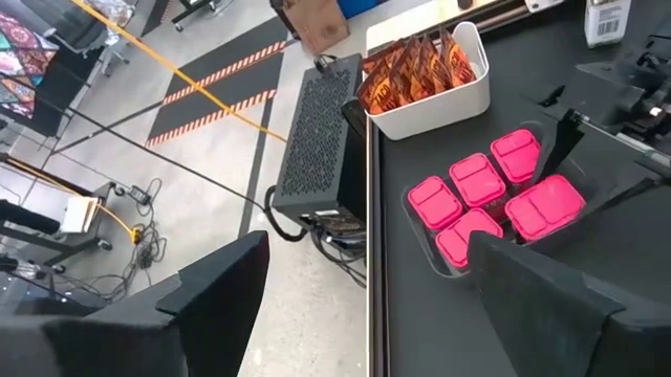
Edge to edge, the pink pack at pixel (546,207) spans 0.05 metres.
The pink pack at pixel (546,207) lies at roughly 0.35 metres from the camera.
